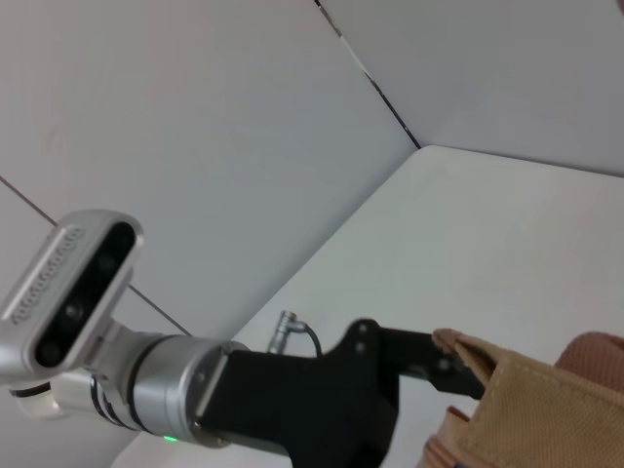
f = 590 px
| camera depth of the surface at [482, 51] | 54 centimeters. |
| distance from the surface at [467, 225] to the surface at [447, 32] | 19 centimeters. |
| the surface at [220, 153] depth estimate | 72 centimeters. |
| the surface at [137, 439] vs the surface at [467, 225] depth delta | 12 centimeters. |
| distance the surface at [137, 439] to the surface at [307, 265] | 30 centimeters. |
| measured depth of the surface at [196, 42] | 67 centimeters. |
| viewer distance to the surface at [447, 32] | 55 centimeters. |
